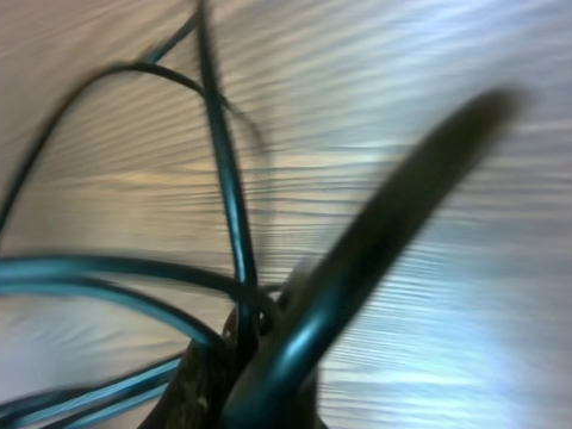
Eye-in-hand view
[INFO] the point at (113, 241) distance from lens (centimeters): 35.3
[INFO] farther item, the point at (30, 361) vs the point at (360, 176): point at (30, 361)
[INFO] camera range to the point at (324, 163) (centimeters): 25.6
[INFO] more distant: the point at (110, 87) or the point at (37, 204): point at (37, 204)
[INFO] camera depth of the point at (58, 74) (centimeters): 31.9
